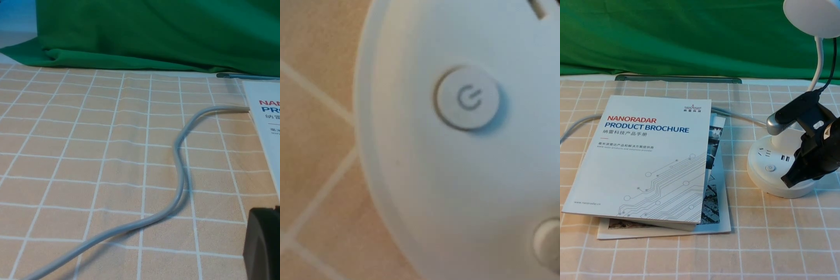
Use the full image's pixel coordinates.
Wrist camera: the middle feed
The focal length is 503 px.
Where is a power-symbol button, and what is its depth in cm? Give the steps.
Location: (468, 98)
Opposite edges: (435, 99), (499, 99)
Size in the image = 499 - 435 = 64 px
True size ≈ 1.5 cm
Distance = focal length × true size / size in the image = 503 × 1.5 / 64 = 11.8 cm
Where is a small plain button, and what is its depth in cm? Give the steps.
Location: (554, 244)
Opposite edges: (550, 269), (559, 219)
Size in the image = √((559 - 550)² + (269 - 219)²) = 51 px
True size ≈ 1.2 cm
Distance = focal length × true size / size in the image = 503 × 1.2 / 51 = 11.8 cm
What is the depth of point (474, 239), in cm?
11.6
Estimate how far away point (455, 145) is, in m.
0.12
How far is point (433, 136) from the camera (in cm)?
11.4
